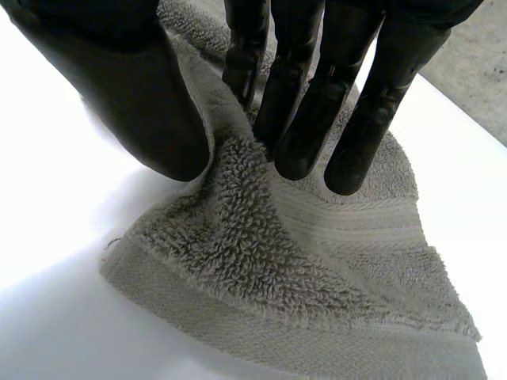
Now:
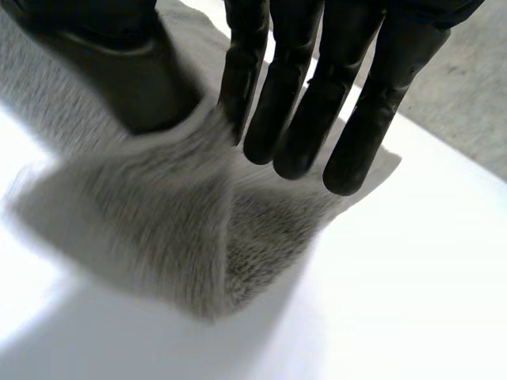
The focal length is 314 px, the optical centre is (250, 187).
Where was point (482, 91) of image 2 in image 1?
out of view
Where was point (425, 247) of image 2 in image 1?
out of view
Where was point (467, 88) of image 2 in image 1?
out of view
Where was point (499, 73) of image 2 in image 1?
out of view
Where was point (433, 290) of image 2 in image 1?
out of view
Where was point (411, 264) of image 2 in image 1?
out of view
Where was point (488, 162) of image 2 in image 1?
out of view
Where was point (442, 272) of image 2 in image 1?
out of view
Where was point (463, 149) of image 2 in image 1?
out of view
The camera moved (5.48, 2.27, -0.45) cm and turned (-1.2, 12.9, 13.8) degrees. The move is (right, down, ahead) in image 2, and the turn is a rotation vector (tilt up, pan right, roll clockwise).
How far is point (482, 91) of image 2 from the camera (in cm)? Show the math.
In image 1: out of view, so can't triangulate
Estimated depth ≈ 53.2 cm
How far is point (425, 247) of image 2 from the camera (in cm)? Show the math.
In image 1: out of view, so can't triangulate
Estimated depth ≈ 35.5 cm
